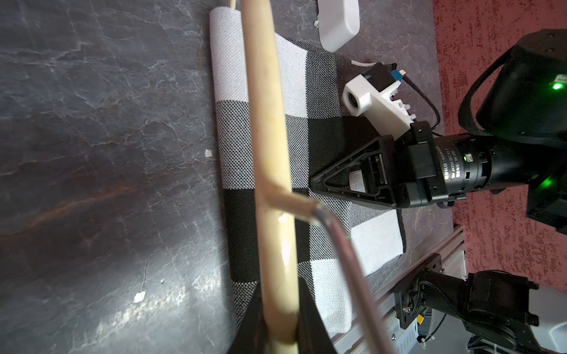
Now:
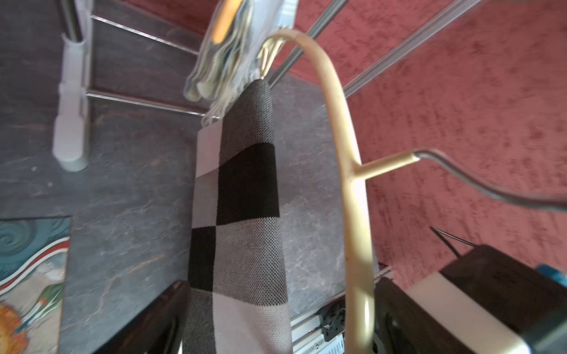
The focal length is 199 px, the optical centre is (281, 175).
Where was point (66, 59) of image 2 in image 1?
out of view
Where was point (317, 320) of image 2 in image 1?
[392, 300]
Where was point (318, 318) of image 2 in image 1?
[393, 297]
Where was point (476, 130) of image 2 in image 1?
out of view
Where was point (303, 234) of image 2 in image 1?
hidden
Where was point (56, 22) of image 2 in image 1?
out of view
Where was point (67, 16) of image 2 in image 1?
out of view
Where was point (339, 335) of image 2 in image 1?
[415, 317]
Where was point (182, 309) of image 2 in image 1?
on the gripper
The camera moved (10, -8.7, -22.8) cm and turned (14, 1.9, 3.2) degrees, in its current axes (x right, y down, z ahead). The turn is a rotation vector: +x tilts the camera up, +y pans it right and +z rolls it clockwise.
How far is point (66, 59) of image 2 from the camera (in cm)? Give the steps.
Match in image 1: out of view, so can't triangulate
Depth by eye ≈ 32.2 cm
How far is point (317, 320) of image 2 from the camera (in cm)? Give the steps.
Match in image 1: (392, 300)
Lens distortion: small, but non-square pixels can throw off triangulation
Depth by eye ≈ 51.9 cm
